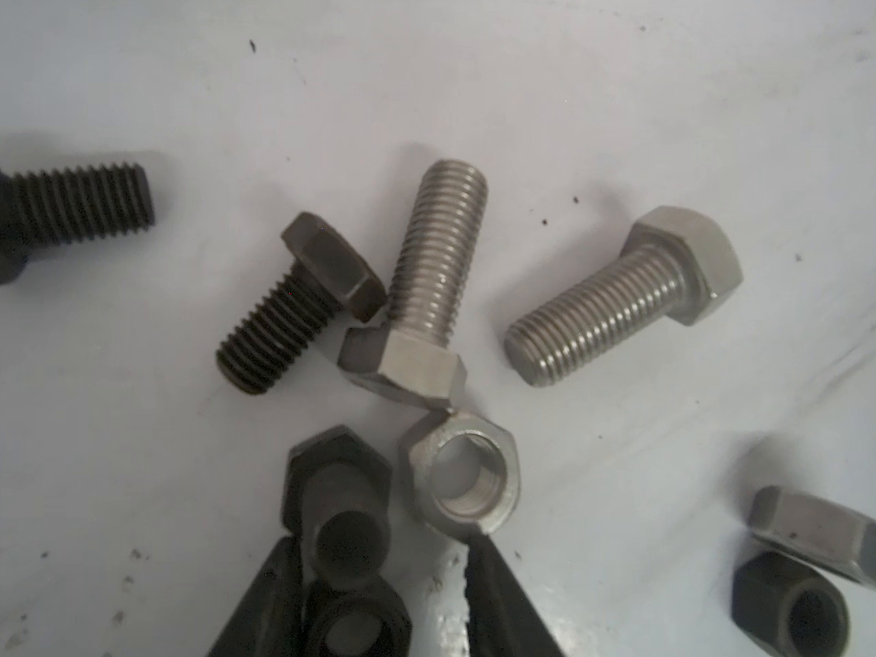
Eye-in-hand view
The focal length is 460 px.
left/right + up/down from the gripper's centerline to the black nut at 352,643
0.6 cm to the left and 1.5 cm down
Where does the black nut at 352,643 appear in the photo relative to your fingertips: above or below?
below
